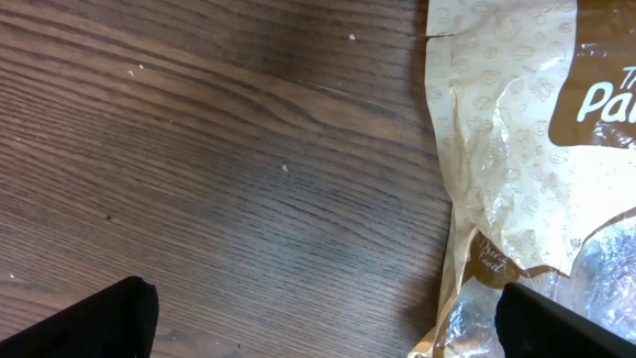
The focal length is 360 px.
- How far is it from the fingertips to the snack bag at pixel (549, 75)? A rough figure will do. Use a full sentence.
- The gap between the jaw tips and the snack bag at pixel (549, 75) is about 10 centimeters.
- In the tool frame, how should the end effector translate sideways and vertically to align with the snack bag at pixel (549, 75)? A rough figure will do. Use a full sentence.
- Aligning the claw with the snack bag at pixel (549, 75) in the gripper frame takes 7 centimeters to the right and 5 centimeters up.
